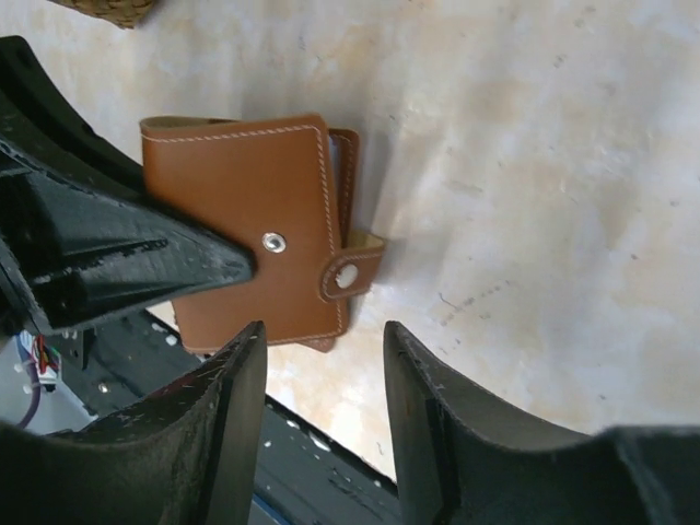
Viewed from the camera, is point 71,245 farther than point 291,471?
No

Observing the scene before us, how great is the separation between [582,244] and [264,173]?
4.31 inches

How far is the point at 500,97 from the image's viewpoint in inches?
6.38

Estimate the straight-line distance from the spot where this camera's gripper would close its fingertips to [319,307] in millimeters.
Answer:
51

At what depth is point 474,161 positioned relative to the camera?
171 mm

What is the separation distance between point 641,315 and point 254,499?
0.744ft

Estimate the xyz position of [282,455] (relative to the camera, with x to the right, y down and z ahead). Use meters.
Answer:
(-0.037, 0.106, 0.257)

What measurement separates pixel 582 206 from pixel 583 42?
5.0cm

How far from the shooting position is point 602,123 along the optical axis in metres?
0.15

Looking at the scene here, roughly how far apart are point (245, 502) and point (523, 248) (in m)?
0.12

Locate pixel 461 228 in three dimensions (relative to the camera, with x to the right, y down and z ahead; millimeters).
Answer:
(41, -13, 178)

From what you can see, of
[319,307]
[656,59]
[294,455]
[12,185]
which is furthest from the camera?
[294,455]

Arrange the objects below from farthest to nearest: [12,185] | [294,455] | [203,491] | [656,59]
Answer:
1. [294,455]
2. [12,185]
3. [656,59]
4. [203,491]

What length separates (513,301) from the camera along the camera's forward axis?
171mm

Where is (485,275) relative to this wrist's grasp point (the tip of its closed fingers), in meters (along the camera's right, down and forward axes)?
(0.057, -0.017, 0.027)

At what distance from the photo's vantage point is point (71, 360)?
385 mm

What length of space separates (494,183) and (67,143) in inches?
6.22

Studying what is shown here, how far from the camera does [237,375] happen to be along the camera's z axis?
0.322 feet

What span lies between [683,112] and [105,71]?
313mm

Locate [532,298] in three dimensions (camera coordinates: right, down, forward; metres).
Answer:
(0.064, 0.013, 0.167)

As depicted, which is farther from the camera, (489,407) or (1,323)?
(1,323)

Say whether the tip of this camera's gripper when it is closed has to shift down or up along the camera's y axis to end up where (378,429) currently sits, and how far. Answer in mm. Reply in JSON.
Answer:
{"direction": "down", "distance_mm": 55}

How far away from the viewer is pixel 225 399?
86mm

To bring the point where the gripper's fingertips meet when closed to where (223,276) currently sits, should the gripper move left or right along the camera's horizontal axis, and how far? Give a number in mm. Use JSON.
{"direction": "left", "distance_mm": 42}

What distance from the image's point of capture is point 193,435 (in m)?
0.07

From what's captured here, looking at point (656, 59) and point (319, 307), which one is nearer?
point (656, 59)

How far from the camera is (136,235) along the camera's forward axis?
17.3 centimetres
